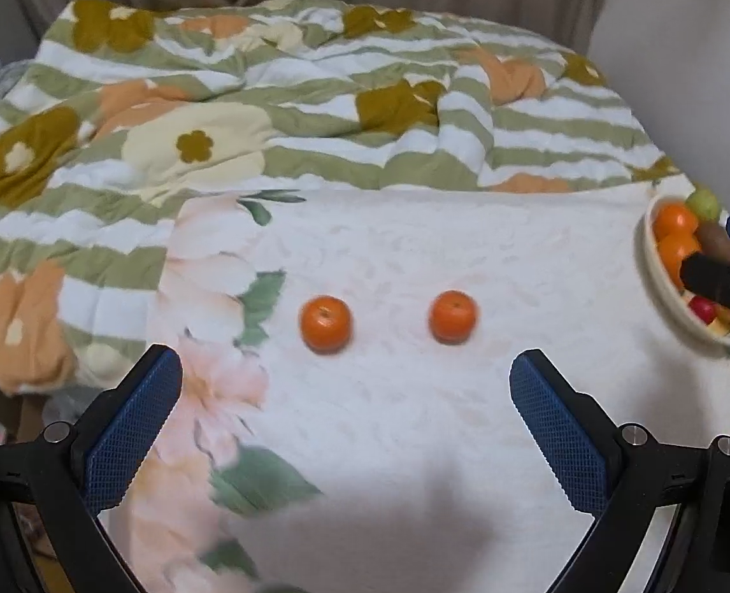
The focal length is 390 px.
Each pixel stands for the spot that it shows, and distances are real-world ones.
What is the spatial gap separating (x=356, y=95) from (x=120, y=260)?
1.713 ft

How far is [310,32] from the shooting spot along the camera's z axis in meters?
0.832

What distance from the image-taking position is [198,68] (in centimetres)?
70.3

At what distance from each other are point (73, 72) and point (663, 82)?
1.619 meters

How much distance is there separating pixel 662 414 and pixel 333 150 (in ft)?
2.025

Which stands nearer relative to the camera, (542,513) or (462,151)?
(542,513)

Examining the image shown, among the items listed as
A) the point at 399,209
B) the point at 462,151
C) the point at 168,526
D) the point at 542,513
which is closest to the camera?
the point at 168,526

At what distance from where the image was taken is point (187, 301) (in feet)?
0.940

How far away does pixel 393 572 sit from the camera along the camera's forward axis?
0.208m

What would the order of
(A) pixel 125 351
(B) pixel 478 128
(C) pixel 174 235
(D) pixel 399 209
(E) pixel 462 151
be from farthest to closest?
1. (B) pixel 478 128
2. (E) pixel 462 151
3. (A) pixel 125 351
4. (D) pixel 399 209
5. (C) pixel 174 235

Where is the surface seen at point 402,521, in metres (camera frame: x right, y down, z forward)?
(0.025, 0.149, 0.226)

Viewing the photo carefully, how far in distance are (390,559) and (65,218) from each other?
2.235 feet

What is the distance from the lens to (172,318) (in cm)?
27.8

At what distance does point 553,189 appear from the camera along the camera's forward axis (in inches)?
23.19

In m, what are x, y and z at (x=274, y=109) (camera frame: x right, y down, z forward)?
(-0.164, -0.335, 0.641)

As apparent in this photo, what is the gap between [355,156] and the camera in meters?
0.640

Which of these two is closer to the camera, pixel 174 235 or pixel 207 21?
pixel 174 235

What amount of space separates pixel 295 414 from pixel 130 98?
74.3 centimetres

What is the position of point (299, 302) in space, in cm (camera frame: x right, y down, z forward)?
(-5.0, 0.5, 29.7)

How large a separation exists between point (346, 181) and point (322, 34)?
55.4 cm

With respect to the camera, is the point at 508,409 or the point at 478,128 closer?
the point at 508,409

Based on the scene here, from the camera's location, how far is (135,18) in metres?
0.641

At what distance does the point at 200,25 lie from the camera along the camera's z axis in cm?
74.0
